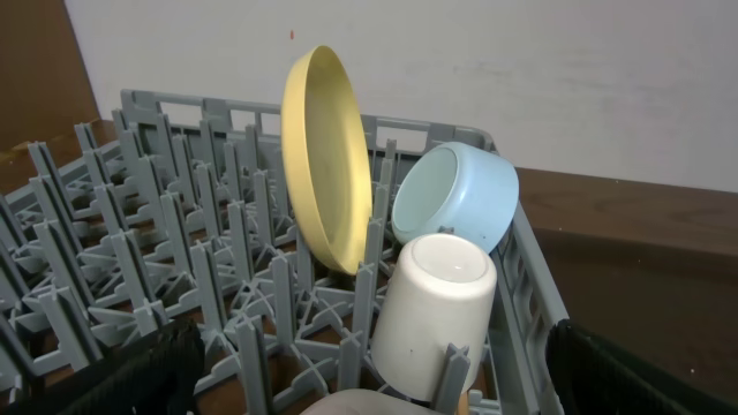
Is the robot's tool lined up with the light blue bowl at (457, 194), allowing 4cm of error?
no
What's the distance from the claw tips to the dish rack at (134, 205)? No need to be exact.
Approximately 41cm.
How far forward of the tool tip is the yellow plate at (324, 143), along the tool axis? No need to be exact.
Close to 26cm.
sideways move needed to align with the yellow plate? No need to be exact.
That's 4cm to the left.
What is the forward (approach-axis) distance from the jaw tips to the light blue bowl? No need to be exact.
Looks like 19cm.
